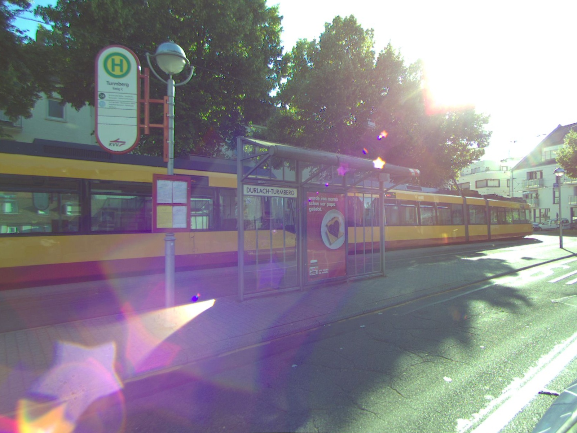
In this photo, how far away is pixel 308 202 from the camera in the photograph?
6.97m

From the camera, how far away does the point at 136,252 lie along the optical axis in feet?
30.7

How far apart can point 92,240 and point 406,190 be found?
14090 millimetres

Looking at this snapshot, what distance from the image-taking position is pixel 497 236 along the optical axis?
24.9 meters

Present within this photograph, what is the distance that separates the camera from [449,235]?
20265 mm

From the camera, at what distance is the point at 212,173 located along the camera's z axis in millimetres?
10884

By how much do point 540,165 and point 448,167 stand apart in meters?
42.5

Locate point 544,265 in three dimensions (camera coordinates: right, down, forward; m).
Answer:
(7.75, 1.43, 10.85)

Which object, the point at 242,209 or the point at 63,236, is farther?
the point at 63,236

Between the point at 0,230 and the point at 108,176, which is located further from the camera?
the point at 108,176

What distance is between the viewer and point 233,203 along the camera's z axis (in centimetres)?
1408

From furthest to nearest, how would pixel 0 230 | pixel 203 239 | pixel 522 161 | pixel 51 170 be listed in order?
pixel 522 161
pixel 203 239
pixel 51 170
pixel 0 230

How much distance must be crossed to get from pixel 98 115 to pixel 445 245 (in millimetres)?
18537

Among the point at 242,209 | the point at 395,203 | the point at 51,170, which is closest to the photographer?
the point at 242,209

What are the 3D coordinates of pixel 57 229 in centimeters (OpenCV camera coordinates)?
(-532, 29, 825)

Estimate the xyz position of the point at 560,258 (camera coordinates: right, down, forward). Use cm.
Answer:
(981, 145, 1291)

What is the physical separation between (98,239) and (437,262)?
9534mm

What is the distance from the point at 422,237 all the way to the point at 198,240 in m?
12.4

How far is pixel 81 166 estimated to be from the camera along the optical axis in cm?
862

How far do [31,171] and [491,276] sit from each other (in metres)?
11.2

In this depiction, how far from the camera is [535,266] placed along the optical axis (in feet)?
36.1

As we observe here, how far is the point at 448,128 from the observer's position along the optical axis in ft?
84.6

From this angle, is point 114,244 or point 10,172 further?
point 114,244
